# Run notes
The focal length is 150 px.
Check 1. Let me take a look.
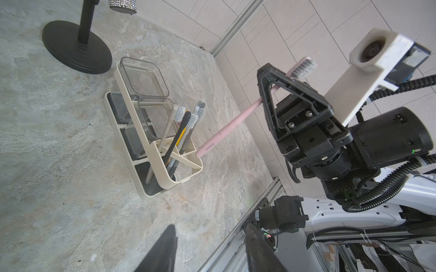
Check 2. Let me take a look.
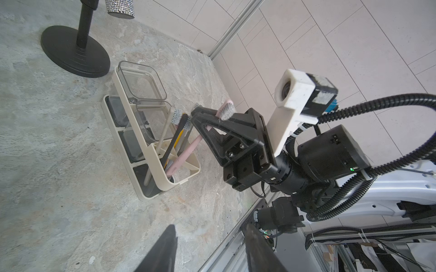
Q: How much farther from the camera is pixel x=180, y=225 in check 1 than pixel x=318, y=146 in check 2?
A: 116 mm
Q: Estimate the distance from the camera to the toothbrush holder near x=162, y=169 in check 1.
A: around 238 mm
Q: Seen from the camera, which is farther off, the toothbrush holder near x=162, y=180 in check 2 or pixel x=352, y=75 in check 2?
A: pixel x=352, y=75 in check 2
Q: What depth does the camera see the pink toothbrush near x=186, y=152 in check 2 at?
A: around 246 mm
